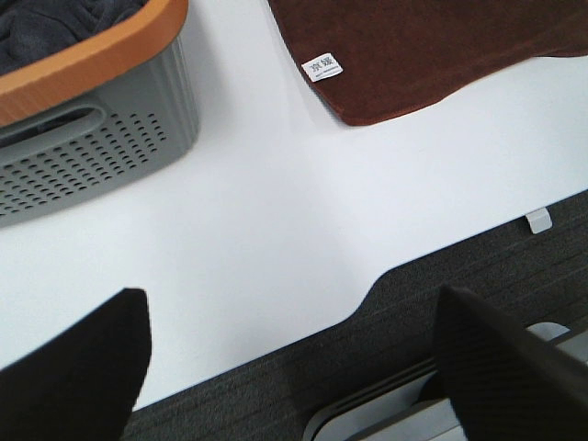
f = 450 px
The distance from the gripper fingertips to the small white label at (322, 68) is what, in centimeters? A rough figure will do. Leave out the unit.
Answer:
36
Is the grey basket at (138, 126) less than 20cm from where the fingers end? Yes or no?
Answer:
no
